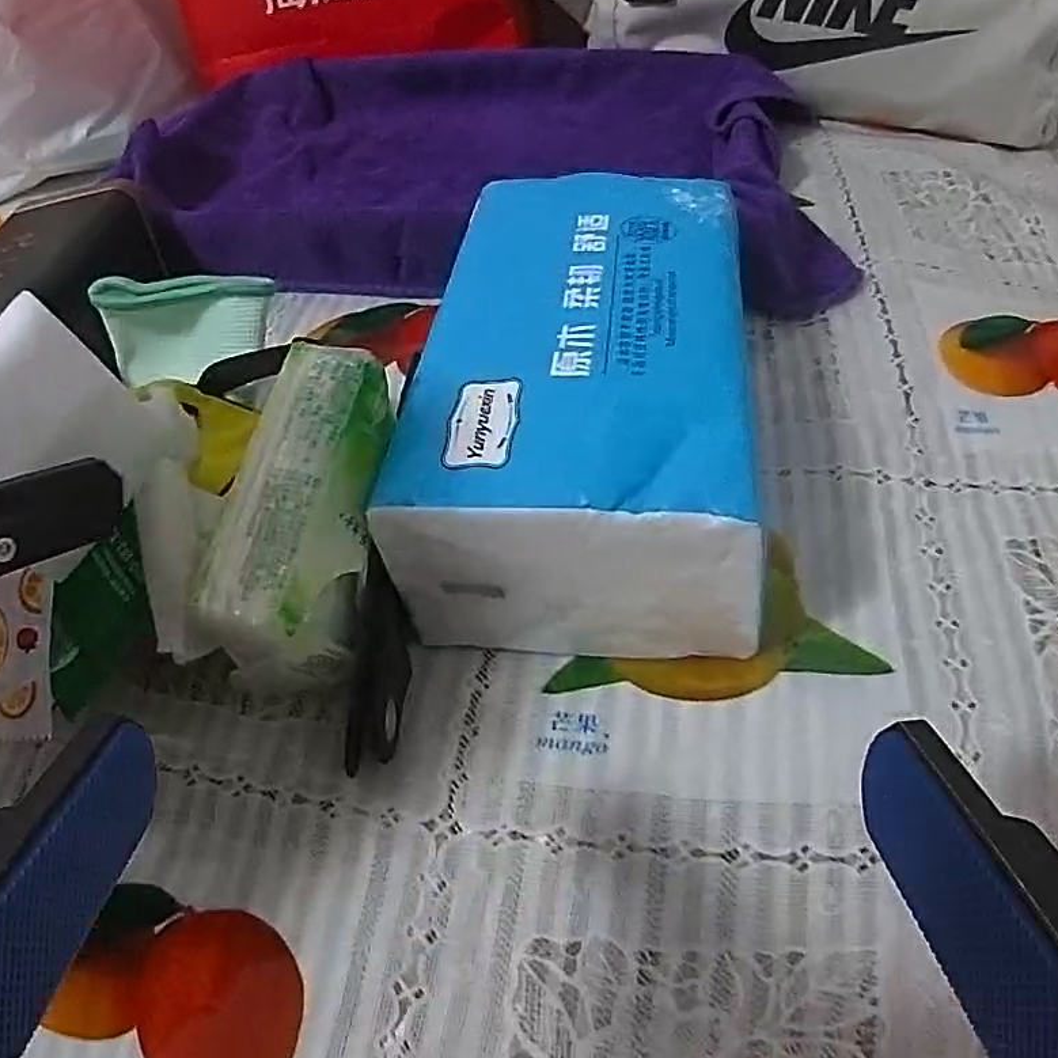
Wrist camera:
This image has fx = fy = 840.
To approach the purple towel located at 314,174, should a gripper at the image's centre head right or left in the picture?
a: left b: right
a
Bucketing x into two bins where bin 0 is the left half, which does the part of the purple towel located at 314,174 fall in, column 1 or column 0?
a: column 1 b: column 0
b
